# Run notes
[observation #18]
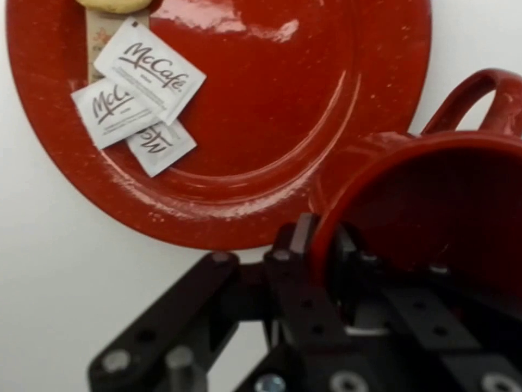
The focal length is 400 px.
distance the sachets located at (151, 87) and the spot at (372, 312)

8.1 inches

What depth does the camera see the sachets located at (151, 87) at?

10.2 inches

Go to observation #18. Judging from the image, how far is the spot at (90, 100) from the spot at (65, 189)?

3.0 inches

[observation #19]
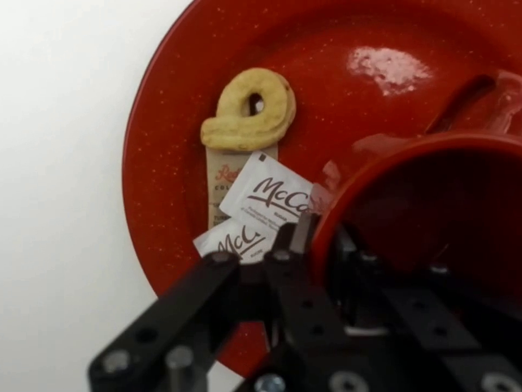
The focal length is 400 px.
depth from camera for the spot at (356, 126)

8.9 inches

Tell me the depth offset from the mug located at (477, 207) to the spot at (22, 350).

3.6 inches

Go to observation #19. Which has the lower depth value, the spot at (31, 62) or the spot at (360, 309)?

The spot at (360, 309)

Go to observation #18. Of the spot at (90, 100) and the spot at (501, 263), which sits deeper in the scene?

The spot at (90, 100)

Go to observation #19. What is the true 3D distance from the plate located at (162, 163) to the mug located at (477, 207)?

6.5 inches

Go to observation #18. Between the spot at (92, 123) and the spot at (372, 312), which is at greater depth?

The spot at (92, 123)

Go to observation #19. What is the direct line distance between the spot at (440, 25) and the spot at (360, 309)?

6.2 inches

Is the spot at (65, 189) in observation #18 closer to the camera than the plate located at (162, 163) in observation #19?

Nope

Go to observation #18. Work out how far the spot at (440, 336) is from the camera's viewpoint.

3.5 inches

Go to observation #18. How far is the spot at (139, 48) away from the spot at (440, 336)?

9.4 inches

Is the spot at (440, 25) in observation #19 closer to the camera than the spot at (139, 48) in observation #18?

Yep

